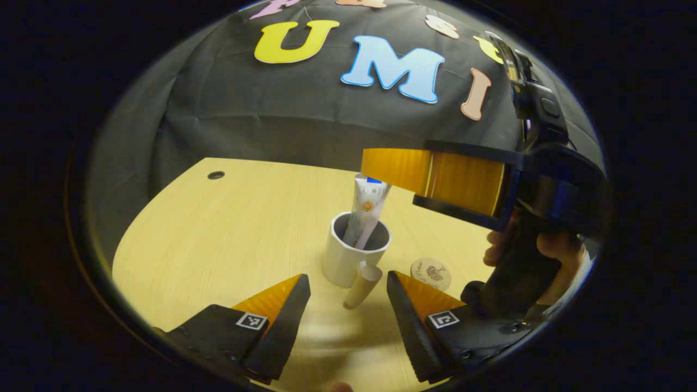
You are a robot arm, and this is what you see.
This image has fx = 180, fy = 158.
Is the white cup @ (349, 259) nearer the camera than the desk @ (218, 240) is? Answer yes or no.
Yes
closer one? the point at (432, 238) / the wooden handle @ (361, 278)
In this photo, of the point at (432, 238) and the wooden handle @ (361, 278), the one closer to the camera is the wooden handle @ (361, 278).
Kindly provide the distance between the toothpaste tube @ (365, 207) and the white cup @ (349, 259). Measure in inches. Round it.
The real-world distance between the toothpaste tube @ (365, 207) and the white cup @ (349, 259) is approximately 3 inches.
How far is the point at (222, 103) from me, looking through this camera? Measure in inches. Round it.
The point at (222, 103) sits 18 inches from the camera.
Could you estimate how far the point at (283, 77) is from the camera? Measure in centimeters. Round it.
The distance from the camera to the point at (283, 77) is 44 centimeters.
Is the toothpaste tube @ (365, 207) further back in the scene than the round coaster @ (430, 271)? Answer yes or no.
No
